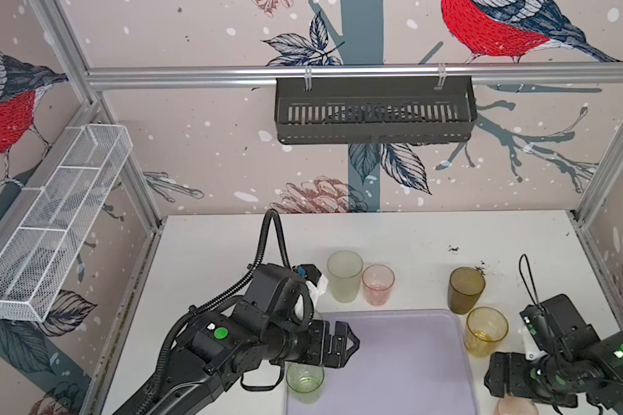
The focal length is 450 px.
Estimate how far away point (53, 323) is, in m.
0.87
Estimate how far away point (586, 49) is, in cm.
92.6
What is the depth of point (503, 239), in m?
1.20
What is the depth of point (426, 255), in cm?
115.0
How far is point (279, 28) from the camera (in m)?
0.90
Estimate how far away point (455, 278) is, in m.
0.99
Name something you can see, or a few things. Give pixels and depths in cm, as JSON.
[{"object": "pink glass near green glasses", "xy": [377, 280], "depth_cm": 105.7}, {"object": "tall pale green dimpled glass", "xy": [344, 267], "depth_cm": 98.6}, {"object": "white wire mesh shelf", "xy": [16, 287], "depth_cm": 70.3}, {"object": "aluminium back crossbar", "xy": [285, 75], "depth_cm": 93.8}, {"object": "black hanging wire basket", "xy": [309, 111], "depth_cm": 95.2}]
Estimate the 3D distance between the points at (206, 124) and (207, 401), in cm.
76.4
